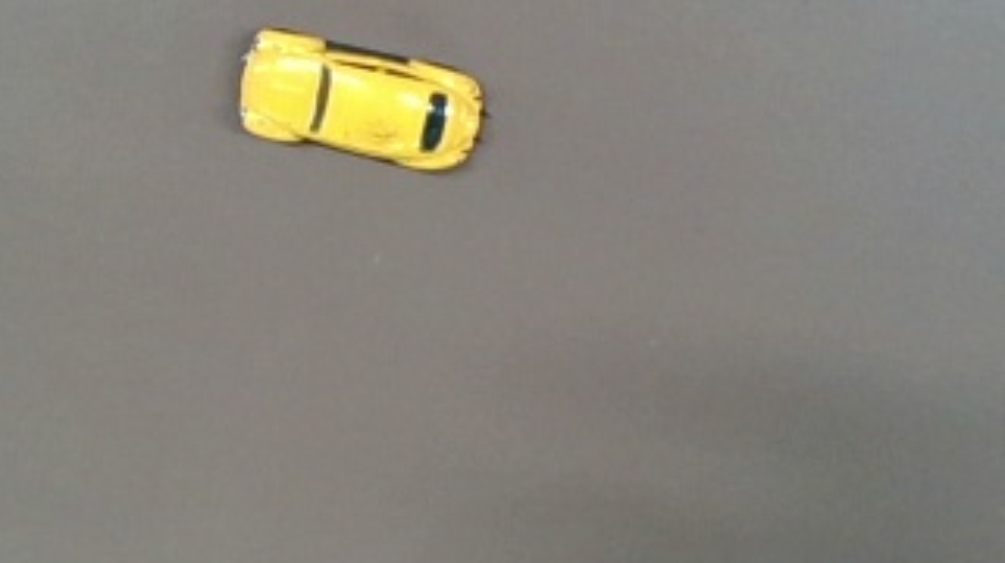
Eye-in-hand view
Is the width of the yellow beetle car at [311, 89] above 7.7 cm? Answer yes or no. No.
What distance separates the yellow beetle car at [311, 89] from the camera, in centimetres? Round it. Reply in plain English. The z-distance from the camera to the yellow beetle car at [311, 89] is 52 cm.
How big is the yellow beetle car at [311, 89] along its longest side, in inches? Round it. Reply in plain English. From one end to the other, the yellow beetle car at [311, 89] is roughly 4 in.
